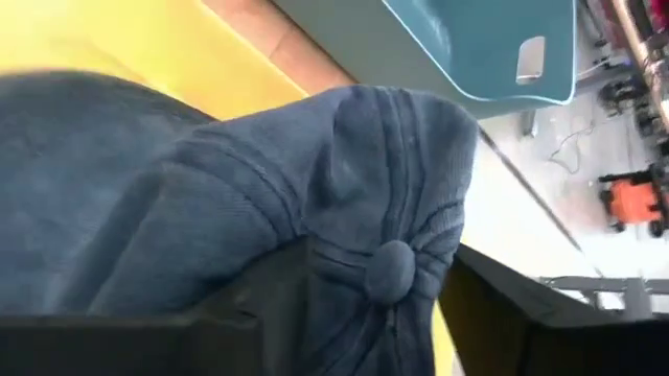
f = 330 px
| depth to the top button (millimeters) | 84 |
